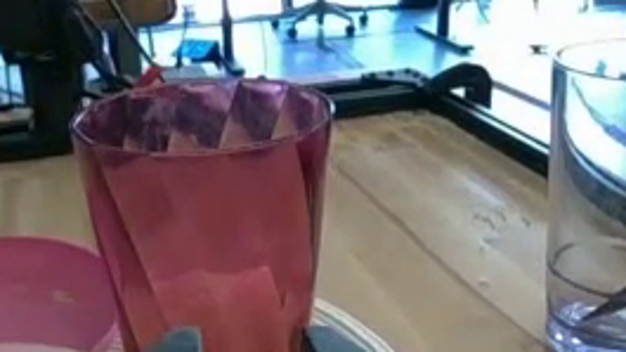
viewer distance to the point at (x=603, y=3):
474.8cm.
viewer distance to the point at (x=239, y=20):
431.8cm.
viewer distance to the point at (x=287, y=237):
24.5cm.
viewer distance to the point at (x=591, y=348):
38.9cm.
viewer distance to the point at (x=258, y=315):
25.4cm.
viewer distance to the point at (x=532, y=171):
64.8cm.
